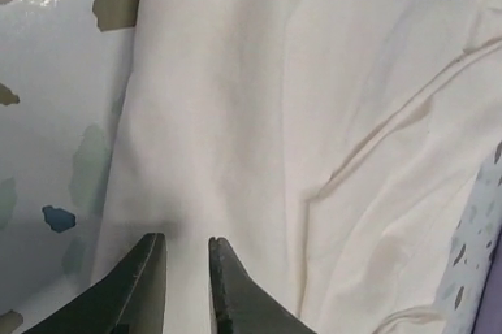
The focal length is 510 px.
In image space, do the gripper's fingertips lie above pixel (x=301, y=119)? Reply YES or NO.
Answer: NO.
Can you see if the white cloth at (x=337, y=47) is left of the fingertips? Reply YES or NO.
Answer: NO.
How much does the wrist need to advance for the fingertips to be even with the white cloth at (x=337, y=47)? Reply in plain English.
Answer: The forward offset of the white cloth at (x=337, y=47) from the gripper's fingertips along the approach axis is 3.1 inches.
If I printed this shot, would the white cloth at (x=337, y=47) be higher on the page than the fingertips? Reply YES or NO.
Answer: YES.
